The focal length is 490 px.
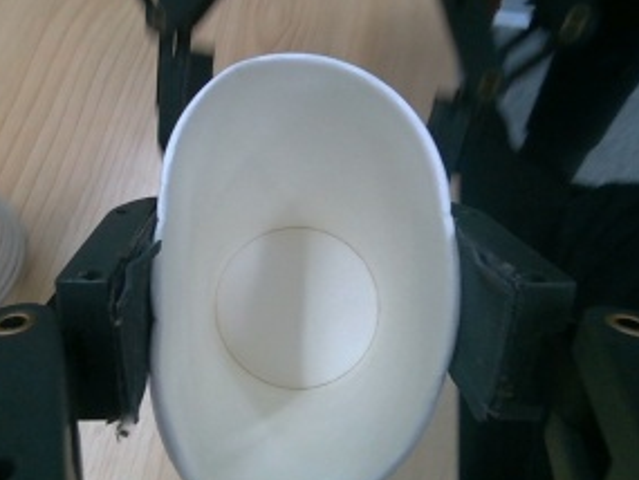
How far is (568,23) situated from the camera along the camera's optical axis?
0.133 metres

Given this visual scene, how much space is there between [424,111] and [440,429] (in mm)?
154

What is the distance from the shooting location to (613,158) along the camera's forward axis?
0.988 m

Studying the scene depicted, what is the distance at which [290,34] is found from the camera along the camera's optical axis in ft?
0.907

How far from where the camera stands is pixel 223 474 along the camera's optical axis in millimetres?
85

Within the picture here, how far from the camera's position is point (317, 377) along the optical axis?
0.131 m

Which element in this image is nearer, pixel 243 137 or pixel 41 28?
pixel 243 137

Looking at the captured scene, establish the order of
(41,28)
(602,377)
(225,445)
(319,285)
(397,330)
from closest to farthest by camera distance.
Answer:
(602,377), (225,445), (397,330), (319,285), (41,28)

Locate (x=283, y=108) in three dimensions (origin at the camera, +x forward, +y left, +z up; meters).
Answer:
(0.102, 0.008, 0.027)

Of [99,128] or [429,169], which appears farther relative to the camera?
[99,128]

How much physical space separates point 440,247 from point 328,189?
0.126ft

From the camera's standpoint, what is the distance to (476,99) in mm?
143

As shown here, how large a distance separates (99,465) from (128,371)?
4.97 inches

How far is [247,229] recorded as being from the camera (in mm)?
136

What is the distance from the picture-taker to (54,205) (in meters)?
0.218

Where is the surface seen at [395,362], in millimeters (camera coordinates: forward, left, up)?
(107, -16, -26)

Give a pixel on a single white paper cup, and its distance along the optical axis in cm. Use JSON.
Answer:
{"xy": [303, 277], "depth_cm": 14.0}

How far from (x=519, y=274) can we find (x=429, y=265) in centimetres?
2.5
